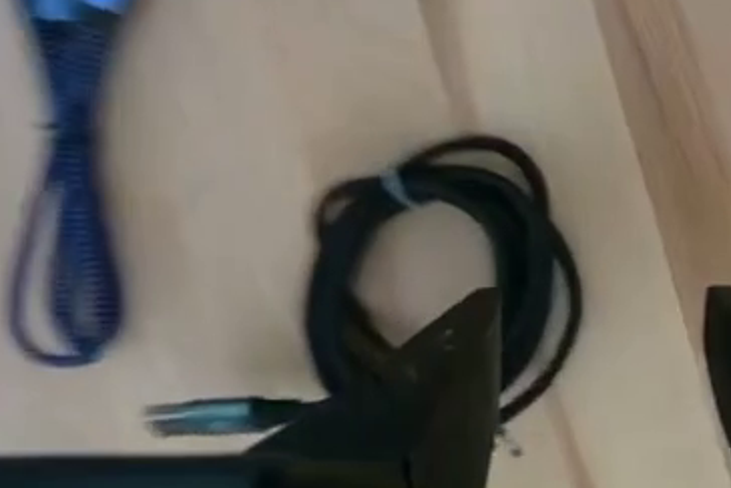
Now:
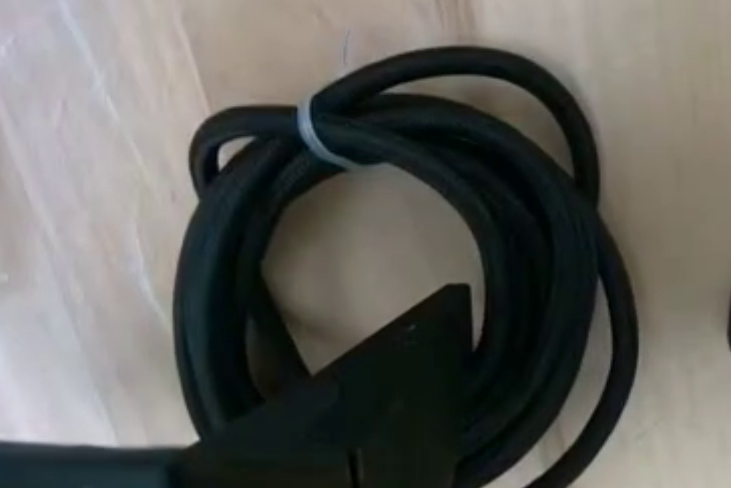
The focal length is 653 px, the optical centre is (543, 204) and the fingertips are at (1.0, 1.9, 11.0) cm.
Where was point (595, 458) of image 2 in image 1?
[563, 367]
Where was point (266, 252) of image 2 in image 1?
[352, 270]
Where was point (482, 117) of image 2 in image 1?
[484, 172]
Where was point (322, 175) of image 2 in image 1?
[390, 214]
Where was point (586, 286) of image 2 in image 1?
[547, 265]
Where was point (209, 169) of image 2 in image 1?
[321, 223]
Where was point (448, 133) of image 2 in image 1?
[465, 181]
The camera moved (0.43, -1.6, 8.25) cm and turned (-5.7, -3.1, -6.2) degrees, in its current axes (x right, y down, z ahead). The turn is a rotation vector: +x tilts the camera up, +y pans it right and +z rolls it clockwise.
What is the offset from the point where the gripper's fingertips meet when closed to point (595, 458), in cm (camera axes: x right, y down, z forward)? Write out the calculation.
Same point in image 1: (563, 367)
Lens distortion: small
Without the rotation = (563, 367) rotated by (5.7, 3.1, 6.2) degrees = (584, 303)
Shift in y = 303 − 458 = -155 px
Pixels from centre = 303 − 204 = 99 px
Depth = (focal length × move down − pixels from centre × move ahead) ÷ shift = (653 × (-1.6) − 99 × 8.25) ÷ (-155) = (-1044.8 − 816.75) ÷ (-155) = -1861.55 ÷ (-155) = 12.0 cm
Right of the camera = (x − centre x) × depth ÷ focal length = (595 − 543) × 12.0 ÷ 653 = 1.0 cm
Down from the camera = (y − centre y) × depth ÷ focal length = (458 − 204) × 12.0 ÷ 653 = 4.7 cm
Offset = (right, down, depth) − fingertips = (1.0, 4.7, 12.0) − (1.0, 1.9, 11.0) = (0.0, 2.8, 1.0) cm
If I closed now, would that point be between the fingertips? no
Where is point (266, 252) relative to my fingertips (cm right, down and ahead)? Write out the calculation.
Same point in image 1: (352, 270)
Lens distortion: small
Without the rotation = (352, 270) rotated by (5.7, 3.1, 6.2) degrees = (388, 186)
Shift in x = 388 − 266 = 122 px
Pixels from centre = 388 − 543 = -155 px
Depth = (focal length × move right − pixels from centre × move ahead) ÷ shift = (653 × 0.43 − (-155) × 8.25) ÷ 122 = (280.79 − (-1278.75)) ÷ 122 = 1559.54 ÷ 122 = 12.8 cm
Right of the camera = (x − centre x) × depth ÷ focal length = (266 − 543) × 12.8 ÷ 653 = -5.4 cm
Down from the camera = (y − centre y) × depth ÷ focal length = (252 − 204) × 12.8 ÷ 653 = 0.9 cm
Offset = (right, down, depth) − fingertips = (-5.4, 0.9, 12.8) − (1.0, 1.9, 11.0) = (-6.4, -1.0, 1.8) cm
If I closed now, would that point be between the fingertips? no
